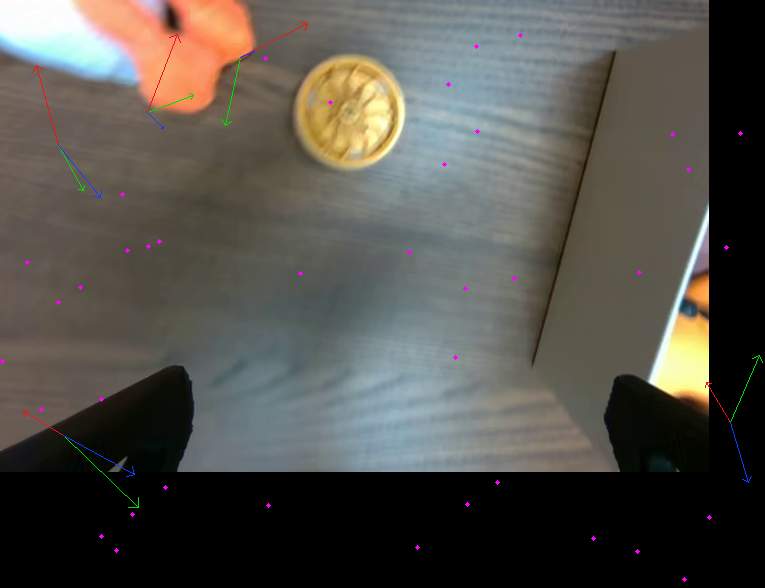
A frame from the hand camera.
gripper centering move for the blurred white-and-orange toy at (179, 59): 0.09 m to the left, 0.06 m up
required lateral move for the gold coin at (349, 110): left
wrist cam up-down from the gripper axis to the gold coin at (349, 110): 0.04 m up
